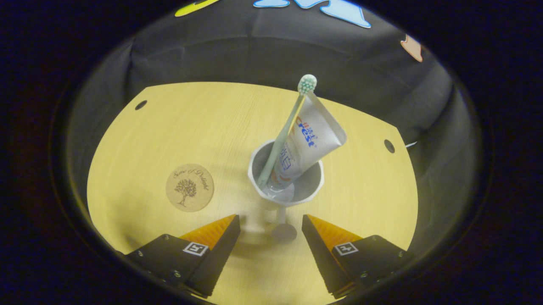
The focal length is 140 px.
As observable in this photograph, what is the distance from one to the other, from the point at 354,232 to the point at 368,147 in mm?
244

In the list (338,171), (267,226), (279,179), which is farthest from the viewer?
(338,171)

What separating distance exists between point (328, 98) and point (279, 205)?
0.465 m

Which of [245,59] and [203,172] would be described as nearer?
[203,172]

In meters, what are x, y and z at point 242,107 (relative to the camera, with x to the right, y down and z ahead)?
(-0.073, -0.133, 0.304)

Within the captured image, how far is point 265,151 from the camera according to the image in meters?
0.153

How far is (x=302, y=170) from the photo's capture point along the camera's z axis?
0.115 m

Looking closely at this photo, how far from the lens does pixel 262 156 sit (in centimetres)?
15.4

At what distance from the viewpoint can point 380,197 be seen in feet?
0.748

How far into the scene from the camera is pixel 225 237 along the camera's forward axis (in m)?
0.093

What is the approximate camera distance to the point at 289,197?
0.198 m

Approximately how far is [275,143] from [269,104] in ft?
0.742

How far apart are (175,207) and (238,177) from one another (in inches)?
5.12

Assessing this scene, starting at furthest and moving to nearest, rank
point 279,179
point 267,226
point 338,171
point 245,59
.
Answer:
point 245,59
point 338,171
point 267,226
point 279,179

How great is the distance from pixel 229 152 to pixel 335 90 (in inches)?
16.51

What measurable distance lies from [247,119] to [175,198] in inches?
9.11

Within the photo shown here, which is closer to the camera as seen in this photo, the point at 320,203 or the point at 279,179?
the point at 279,179

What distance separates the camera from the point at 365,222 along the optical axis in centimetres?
19.8

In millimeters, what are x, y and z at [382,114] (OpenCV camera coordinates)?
(452, -200, 405)

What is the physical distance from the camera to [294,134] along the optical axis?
0.349 feet

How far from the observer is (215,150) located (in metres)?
0.236

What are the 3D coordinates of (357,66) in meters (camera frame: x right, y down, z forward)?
(0.271, -0.327, 0.275)
